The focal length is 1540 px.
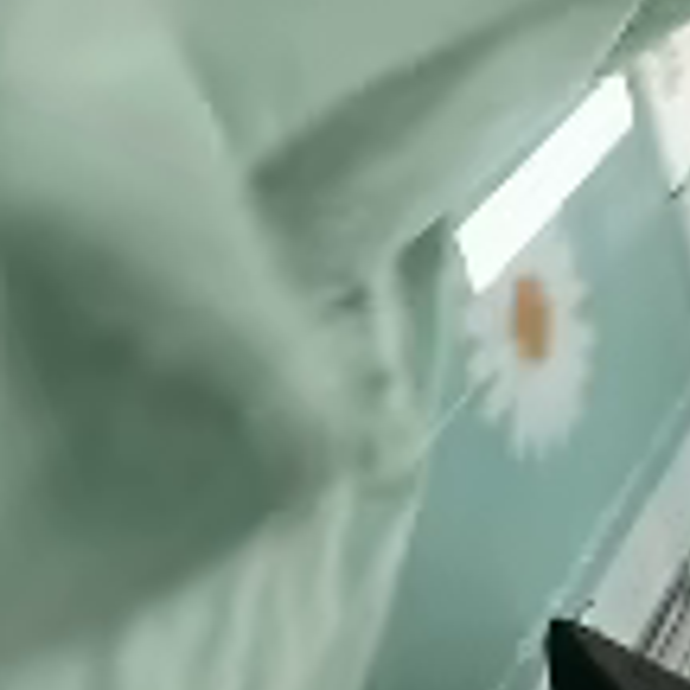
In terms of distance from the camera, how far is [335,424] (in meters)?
0.52

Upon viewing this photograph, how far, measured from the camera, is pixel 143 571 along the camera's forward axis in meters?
0.43

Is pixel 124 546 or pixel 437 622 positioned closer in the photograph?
pixel 124 546

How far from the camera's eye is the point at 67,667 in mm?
403

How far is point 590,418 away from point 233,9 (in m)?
0.28

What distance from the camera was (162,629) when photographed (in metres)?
0.44

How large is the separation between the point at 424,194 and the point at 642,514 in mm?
227

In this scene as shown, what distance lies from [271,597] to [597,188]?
30.2cm

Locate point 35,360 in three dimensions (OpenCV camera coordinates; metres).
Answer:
(-0.082, 0.004, 0.404)

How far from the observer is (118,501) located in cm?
42.6

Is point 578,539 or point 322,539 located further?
point 578,539

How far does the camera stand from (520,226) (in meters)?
0.64

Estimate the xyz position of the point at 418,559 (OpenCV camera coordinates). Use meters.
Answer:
(0.027, 0.077, 0.553)

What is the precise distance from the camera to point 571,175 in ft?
2.24

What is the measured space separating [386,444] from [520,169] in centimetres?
15.9

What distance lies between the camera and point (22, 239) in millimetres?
404

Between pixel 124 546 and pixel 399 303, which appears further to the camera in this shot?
pixel 399 303

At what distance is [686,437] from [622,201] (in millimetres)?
130

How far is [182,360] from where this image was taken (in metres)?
0.45

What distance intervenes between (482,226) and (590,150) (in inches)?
4.49

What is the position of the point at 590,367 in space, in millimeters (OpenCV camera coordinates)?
(109, 10, 686)
